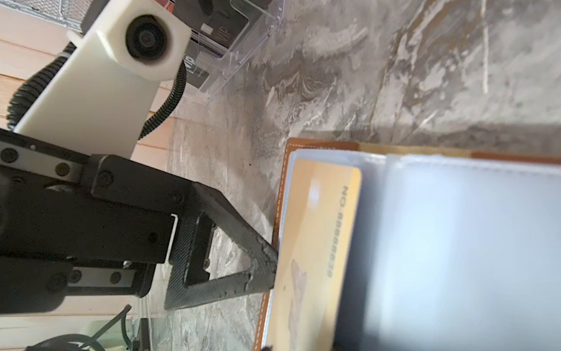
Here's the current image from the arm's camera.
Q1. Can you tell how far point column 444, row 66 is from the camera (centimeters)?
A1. I'd estimate 8.9 cm.

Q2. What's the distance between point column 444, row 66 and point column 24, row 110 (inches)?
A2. About 7.0 in apart.

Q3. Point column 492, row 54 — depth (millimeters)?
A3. Estimated at 77 mm.

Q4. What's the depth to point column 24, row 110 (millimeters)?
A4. Maybe 160 mm.

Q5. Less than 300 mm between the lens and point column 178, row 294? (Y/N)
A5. Y

